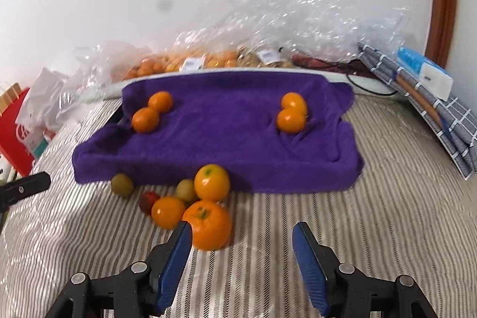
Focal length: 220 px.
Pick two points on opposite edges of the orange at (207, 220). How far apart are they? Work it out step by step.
True size ≈ 4.3 cm
Edges: (200, 200), (218, 248)
Size in pixels = √((218 − 200)² + (248 − 200)²) = 51 px
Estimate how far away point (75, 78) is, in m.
0.317
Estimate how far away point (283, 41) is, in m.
0.362
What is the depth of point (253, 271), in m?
0.166
